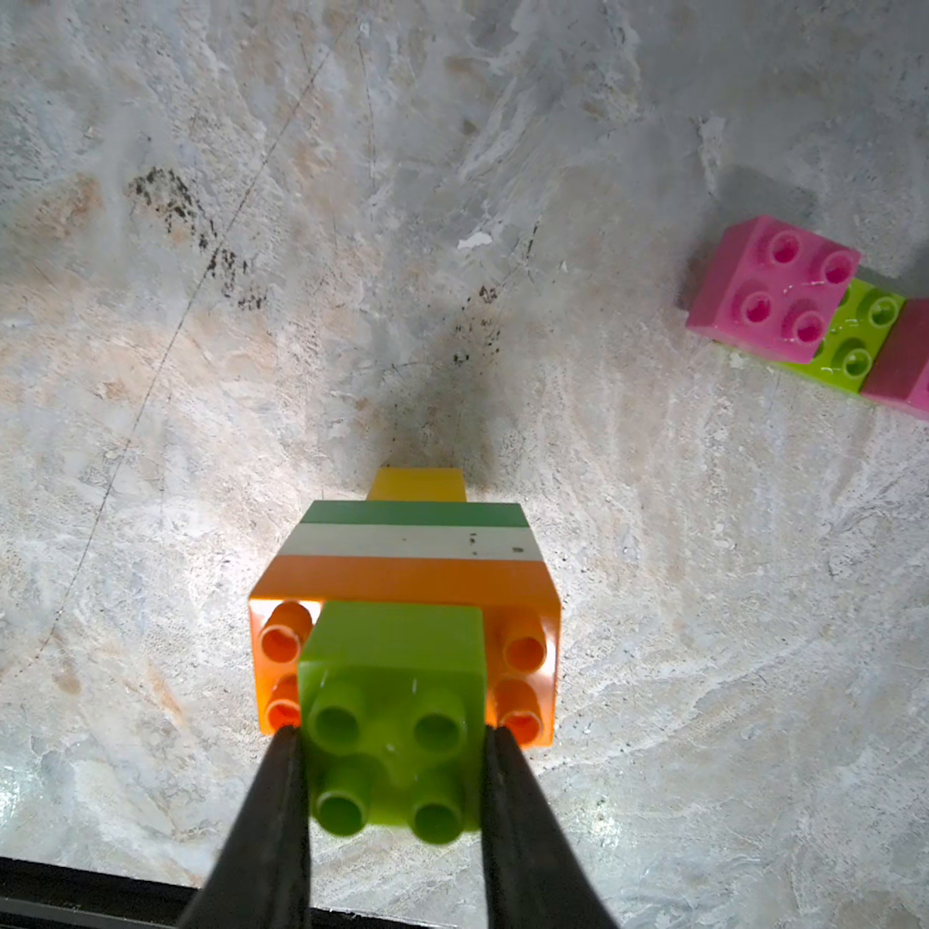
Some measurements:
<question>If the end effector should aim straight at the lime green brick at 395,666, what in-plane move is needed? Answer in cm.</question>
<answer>Move 0.1 centimetres to the left and 2.2 centimetres up.</answer>
